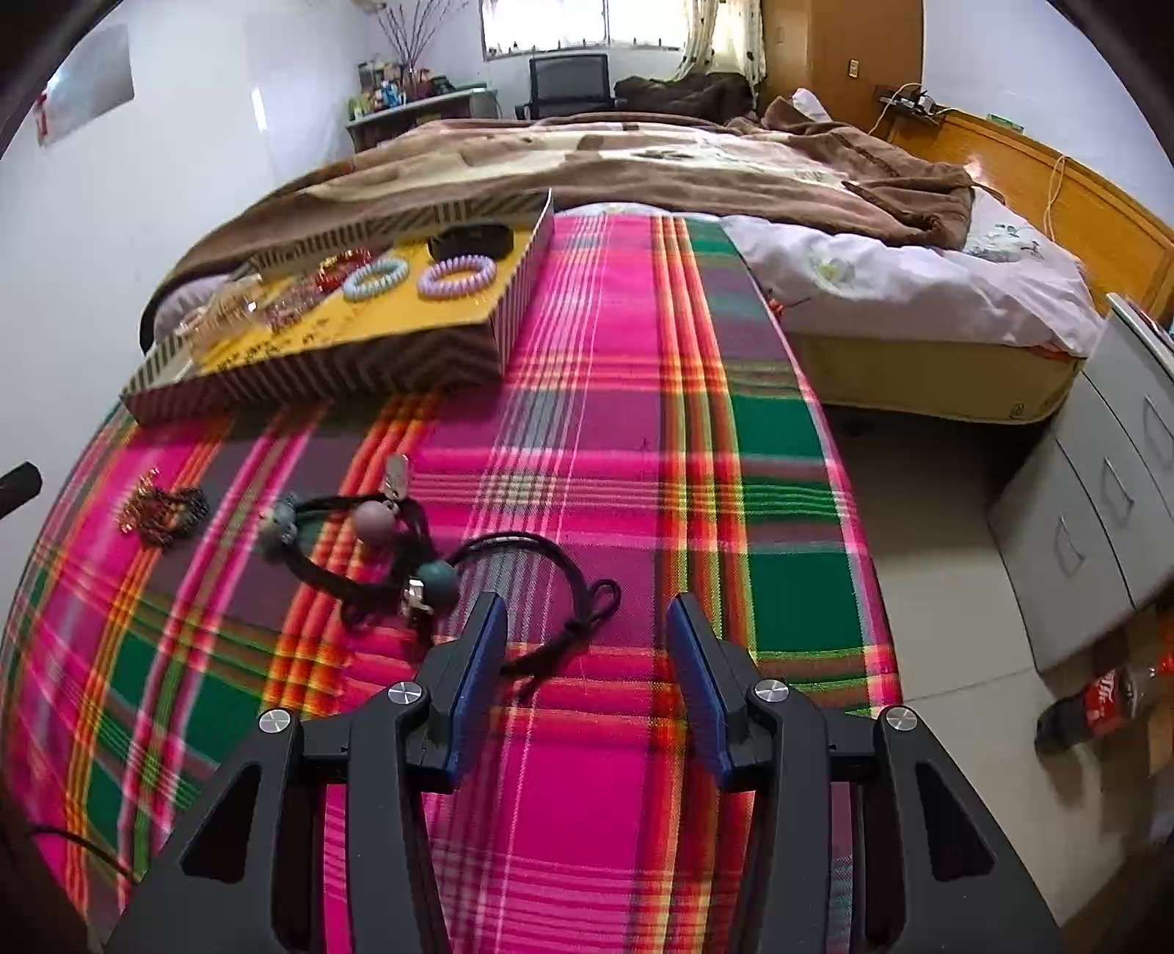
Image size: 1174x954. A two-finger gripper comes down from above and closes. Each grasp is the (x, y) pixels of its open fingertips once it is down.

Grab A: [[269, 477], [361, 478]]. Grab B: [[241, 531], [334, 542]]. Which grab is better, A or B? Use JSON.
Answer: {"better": "B", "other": "misses"}

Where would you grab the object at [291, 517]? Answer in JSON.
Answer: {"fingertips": [[256, 516], [330, 537]]}

